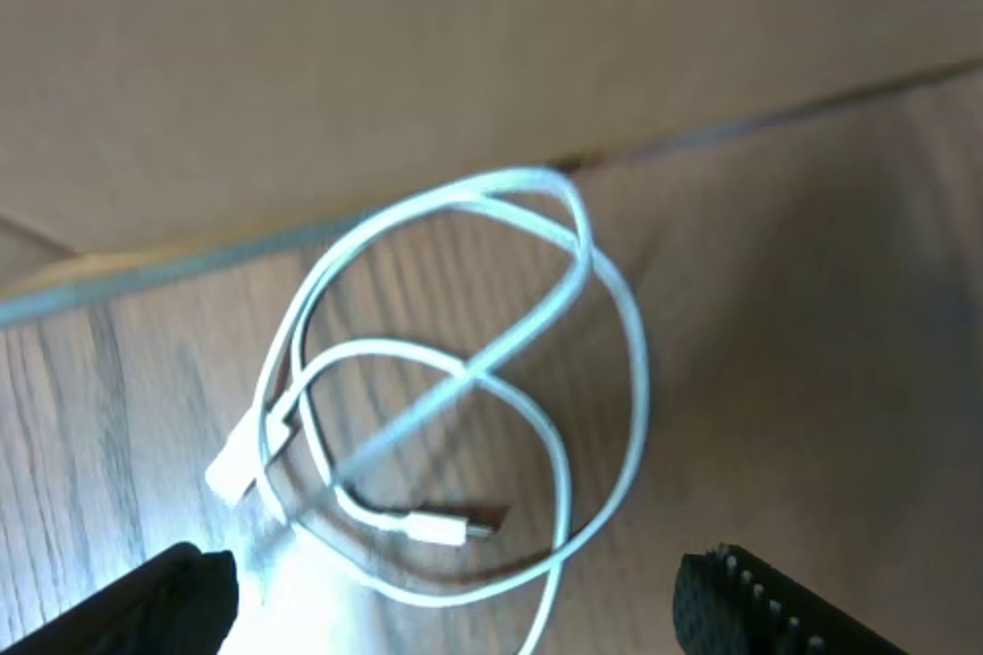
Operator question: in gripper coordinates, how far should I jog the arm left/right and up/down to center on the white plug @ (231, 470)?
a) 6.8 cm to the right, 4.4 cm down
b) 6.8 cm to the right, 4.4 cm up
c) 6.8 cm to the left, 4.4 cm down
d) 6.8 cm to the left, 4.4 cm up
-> c) 6.8 cm to the left, 4.4 cm down
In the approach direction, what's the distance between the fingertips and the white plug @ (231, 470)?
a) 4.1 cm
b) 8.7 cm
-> b) 8.7 cm
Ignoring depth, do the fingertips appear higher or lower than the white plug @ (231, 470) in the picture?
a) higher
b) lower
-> b) lower
